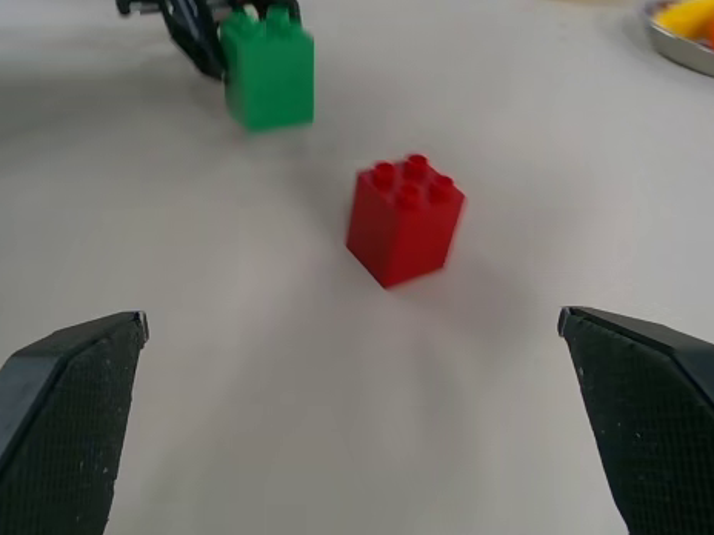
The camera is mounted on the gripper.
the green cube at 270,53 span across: 0.042 m
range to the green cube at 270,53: 0.280 m
